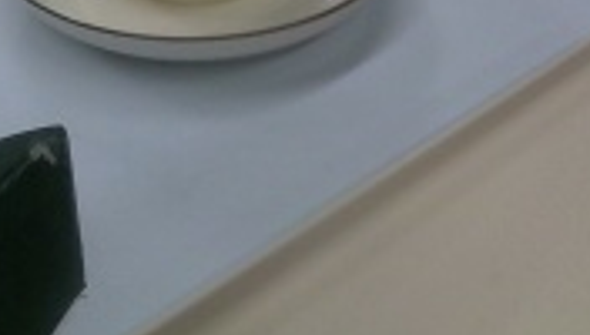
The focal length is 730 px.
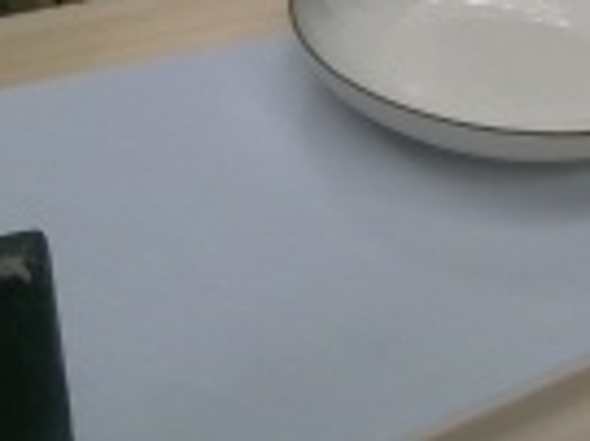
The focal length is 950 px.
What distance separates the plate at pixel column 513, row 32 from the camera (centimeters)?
40.9
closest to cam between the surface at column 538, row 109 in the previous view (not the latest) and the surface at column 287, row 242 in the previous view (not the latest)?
surface at column 287, row 242 in the previous view (not the latest)
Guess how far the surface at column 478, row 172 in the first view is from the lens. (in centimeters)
26.3
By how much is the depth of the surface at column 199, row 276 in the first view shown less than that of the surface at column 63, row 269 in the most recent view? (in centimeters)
7.1
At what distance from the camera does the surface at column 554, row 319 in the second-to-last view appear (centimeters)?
22.5
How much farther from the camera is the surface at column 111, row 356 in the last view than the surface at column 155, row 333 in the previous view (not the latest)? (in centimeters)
7.2
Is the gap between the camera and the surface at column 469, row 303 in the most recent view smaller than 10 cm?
no
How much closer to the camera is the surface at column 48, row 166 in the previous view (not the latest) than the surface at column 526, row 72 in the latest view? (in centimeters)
30.2
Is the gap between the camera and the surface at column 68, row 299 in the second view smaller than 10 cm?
no
